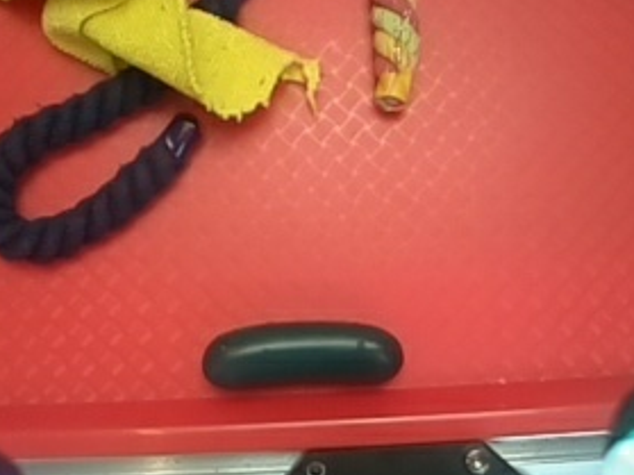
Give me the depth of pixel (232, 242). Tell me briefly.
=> The estimated depth of pixel (232, 242) from the camera is 298 mm.
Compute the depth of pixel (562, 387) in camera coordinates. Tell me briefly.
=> From where the picture was taken, pixel (562, 387) is about 289 mm away.
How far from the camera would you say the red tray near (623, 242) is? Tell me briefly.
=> From the viewpoint of this photo, the red tray near (623, 242) is 294 mm away.
